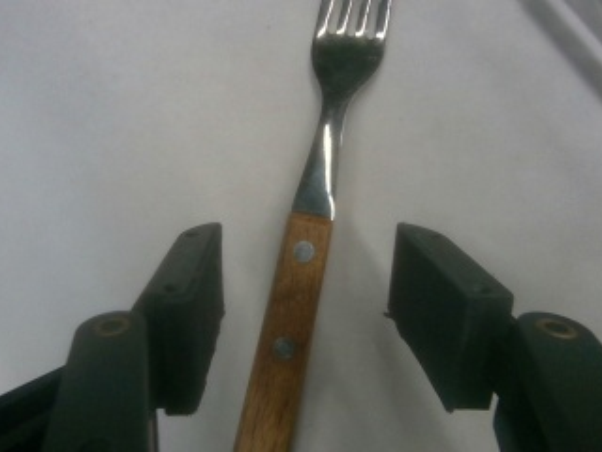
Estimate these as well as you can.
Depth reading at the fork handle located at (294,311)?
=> roughly 11.3 cm
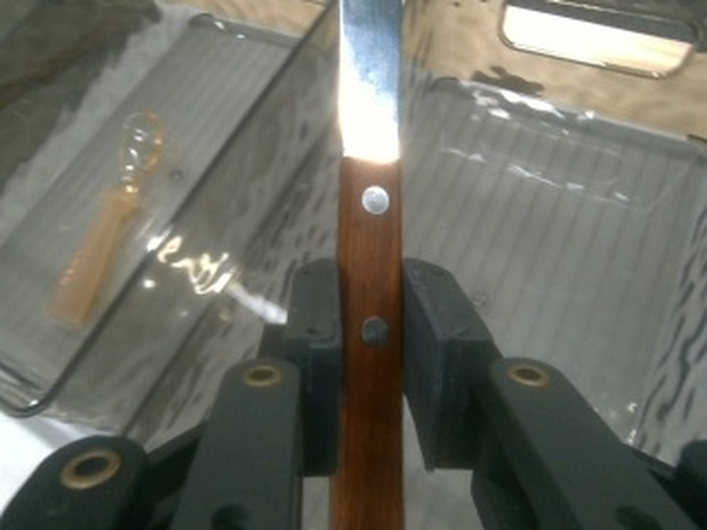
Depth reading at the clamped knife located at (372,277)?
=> roughly 9.0 cm
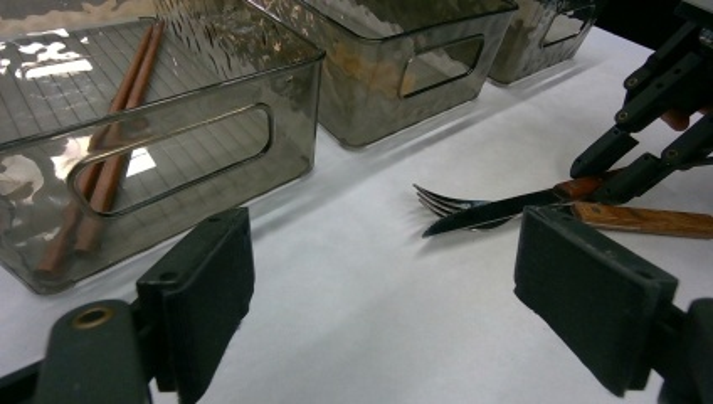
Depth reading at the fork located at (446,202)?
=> roughly 21.8 cm
